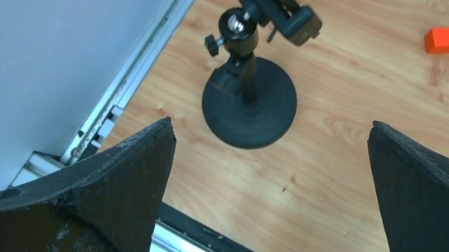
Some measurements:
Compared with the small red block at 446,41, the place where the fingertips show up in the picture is lower.
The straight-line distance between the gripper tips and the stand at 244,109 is 10.4 in.
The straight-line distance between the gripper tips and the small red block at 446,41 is 14.4 in.
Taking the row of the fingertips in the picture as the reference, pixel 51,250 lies below it.
